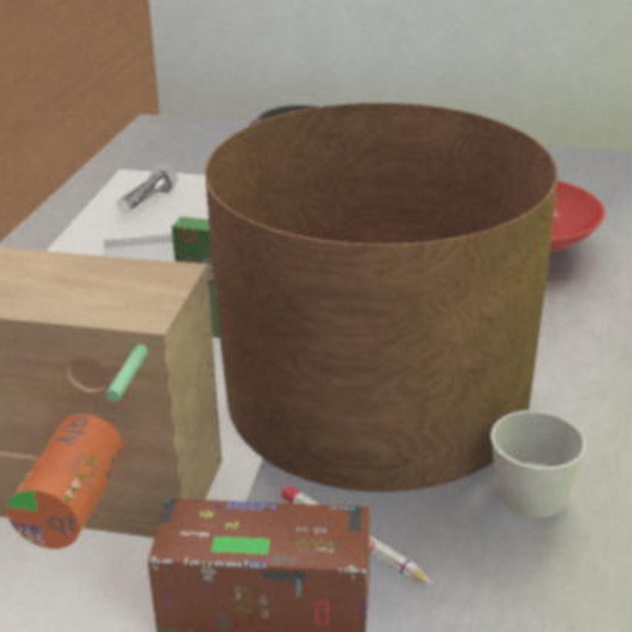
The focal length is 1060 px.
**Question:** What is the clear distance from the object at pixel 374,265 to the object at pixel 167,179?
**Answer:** 24 cm

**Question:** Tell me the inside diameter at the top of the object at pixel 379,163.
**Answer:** 21 cm

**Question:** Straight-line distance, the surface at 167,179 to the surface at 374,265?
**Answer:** 50 cm

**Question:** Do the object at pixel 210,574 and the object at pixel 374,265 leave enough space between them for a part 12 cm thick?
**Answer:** no

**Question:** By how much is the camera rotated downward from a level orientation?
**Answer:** 32 deg

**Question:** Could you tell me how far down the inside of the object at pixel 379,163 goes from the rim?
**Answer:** 17 cm

